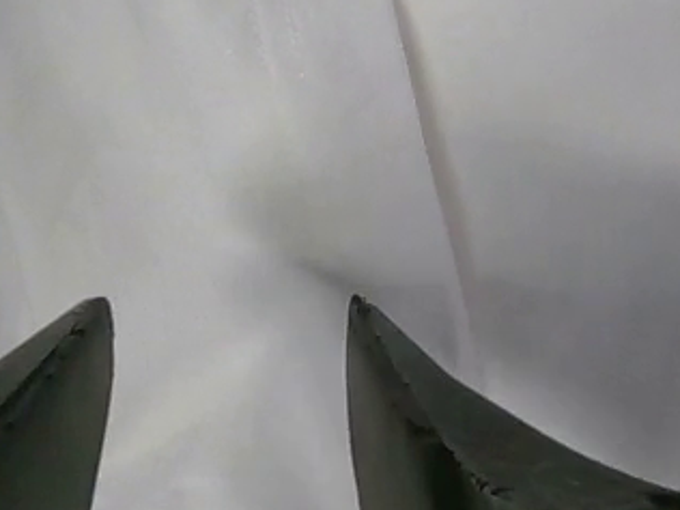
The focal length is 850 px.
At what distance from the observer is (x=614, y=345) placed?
0.552 ft

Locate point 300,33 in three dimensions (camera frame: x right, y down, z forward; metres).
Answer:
(-0.008, -0.044, 0.166)

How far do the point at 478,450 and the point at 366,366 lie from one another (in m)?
0.036

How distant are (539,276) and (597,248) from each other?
0.040ft

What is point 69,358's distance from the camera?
0.371ft

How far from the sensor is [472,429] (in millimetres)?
90

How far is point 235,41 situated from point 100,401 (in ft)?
0.257

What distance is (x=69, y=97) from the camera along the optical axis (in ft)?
0.616

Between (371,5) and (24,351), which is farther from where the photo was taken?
(371,5)

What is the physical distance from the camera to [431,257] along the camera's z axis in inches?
6.84

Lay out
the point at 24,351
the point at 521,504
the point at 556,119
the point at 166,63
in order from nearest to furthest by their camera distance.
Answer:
the point at 521,504 → the point at 24,351 → the point at 556,119 → the point at 166,63

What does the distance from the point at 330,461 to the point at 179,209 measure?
0.221ft

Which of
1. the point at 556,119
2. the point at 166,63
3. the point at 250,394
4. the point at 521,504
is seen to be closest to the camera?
the point at 521,504

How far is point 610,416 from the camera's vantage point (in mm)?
173

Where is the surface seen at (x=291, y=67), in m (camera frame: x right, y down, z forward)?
(-0.010, -0.038, 0.169)

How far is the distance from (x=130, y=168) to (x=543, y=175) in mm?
90

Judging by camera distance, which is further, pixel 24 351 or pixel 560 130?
pixel 560 130

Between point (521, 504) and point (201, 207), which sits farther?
point (201, 207)

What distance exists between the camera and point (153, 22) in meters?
0.175

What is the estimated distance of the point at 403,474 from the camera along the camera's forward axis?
0.297 ft

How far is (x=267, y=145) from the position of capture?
176mm

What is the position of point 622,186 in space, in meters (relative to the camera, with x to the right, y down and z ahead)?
(0.051, -0.013, 0.158)
